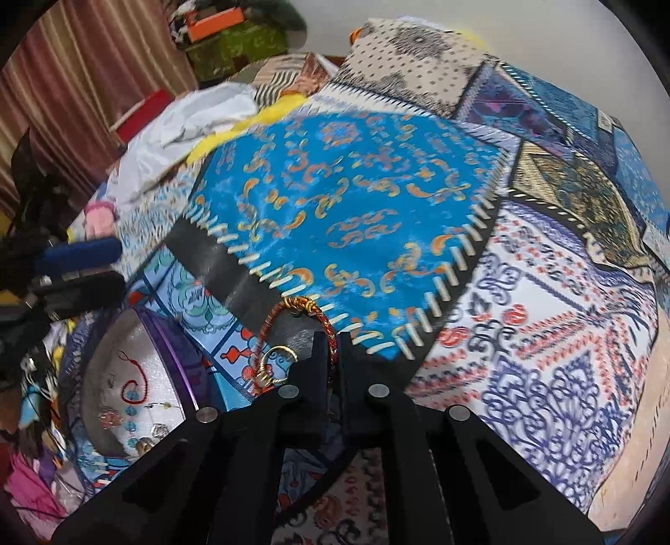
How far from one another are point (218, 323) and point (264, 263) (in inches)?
1.92

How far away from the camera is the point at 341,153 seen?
179mm

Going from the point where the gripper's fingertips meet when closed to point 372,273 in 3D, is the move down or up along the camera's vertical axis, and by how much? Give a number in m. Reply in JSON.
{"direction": "up", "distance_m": 0.039}

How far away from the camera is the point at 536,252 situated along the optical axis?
123 millimetres

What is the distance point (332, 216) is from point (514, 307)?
125mm

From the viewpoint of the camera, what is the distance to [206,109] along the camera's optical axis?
0.59 m

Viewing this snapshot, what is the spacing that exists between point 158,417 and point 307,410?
0.09 m

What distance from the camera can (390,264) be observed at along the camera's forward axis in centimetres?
14.3

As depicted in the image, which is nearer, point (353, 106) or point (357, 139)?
point (357, 139)

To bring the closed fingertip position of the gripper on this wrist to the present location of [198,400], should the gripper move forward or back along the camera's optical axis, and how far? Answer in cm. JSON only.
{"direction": "back", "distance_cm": 2.9}

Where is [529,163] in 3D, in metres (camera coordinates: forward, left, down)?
(0.186, -0.211, -0.118)

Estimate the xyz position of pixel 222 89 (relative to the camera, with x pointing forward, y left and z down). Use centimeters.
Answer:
(62.0, 33.2, -60.5)

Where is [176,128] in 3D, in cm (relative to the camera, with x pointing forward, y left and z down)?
(49.6, 38.1, -38.0)

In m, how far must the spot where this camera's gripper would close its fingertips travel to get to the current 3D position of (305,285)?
0.04

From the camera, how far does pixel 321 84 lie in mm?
659

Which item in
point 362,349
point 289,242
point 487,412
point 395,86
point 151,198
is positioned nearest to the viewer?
point 487,412

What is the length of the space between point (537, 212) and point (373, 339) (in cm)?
14.7

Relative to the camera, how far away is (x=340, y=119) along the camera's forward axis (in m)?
0.19

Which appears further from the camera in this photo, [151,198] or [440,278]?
[151,198]

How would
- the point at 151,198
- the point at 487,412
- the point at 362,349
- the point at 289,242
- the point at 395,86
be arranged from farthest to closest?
1. the point at 395,86
2. the point at 151,198
3. the point at 289,242
4. the point at 362,349
5. the point at 487,412

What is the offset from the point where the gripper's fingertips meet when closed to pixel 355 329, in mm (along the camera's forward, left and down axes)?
(7, -14, -9)

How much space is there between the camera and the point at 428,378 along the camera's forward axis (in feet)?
0.36

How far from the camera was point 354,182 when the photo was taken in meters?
0.17

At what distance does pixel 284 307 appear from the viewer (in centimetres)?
14.7

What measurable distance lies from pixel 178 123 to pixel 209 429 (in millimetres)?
739

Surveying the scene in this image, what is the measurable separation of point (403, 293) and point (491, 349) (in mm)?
58

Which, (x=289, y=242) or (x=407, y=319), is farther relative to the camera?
(x=289, y=242)
